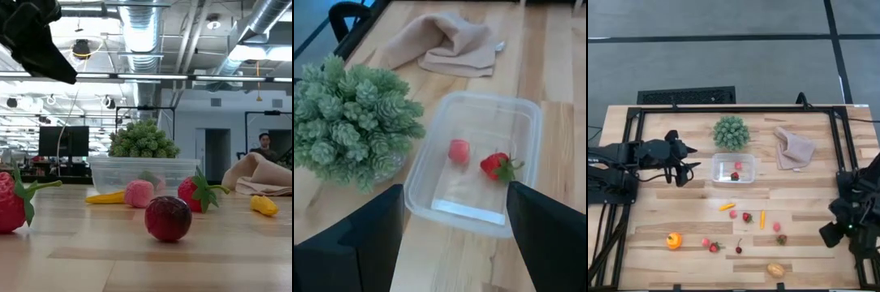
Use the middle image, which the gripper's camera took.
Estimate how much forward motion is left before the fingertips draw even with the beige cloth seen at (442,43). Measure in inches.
16.3 in.

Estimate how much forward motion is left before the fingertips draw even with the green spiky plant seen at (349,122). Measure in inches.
5.7 in.

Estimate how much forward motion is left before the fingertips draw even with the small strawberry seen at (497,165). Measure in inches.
7.0 in.

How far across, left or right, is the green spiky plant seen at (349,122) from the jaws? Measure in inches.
Left by 3.4 in.

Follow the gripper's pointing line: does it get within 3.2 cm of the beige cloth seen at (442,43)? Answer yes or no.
No.

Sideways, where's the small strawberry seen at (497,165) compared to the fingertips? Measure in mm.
Right by 66 mm.

